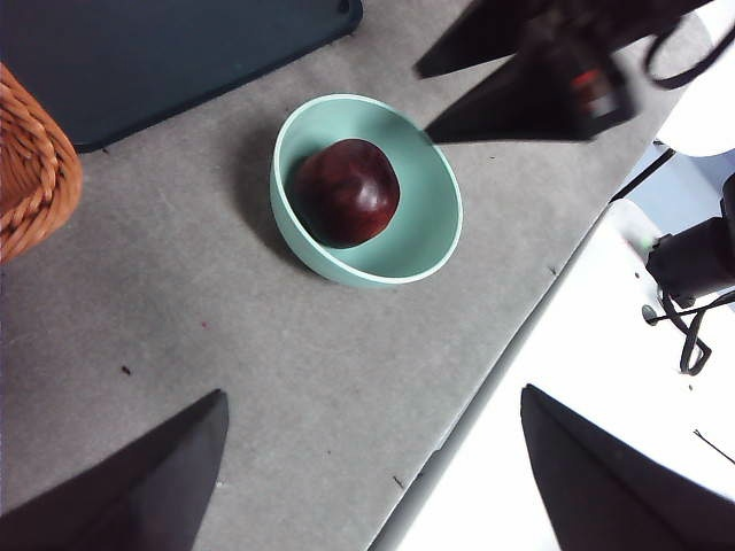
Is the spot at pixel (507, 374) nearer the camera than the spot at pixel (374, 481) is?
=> No
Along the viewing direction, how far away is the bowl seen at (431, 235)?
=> Somewhere near 33.5 centimeters.
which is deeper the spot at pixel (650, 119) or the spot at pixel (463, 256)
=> I'd go with the spot at pixel (650, 119).
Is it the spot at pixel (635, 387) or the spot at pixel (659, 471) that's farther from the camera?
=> I'd go with the spot at pixel (635, 387).
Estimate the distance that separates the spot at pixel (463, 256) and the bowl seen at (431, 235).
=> About 6.0 centimeters.
